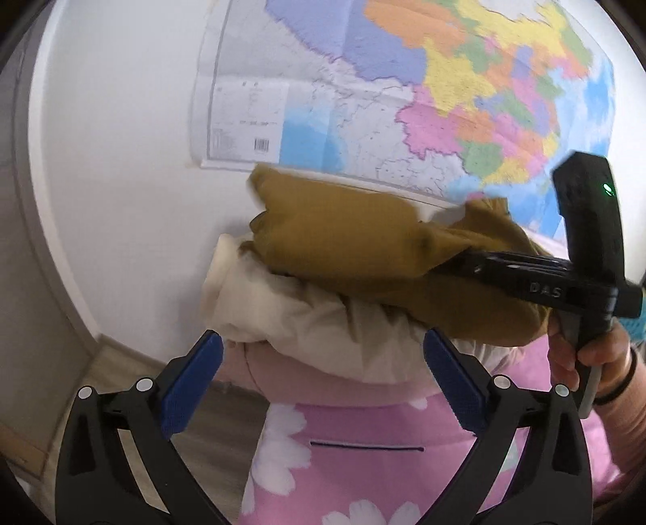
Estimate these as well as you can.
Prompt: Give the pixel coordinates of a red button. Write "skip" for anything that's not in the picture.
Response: skip

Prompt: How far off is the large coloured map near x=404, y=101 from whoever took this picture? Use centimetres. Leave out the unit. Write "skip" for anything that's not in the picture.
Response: 29.8

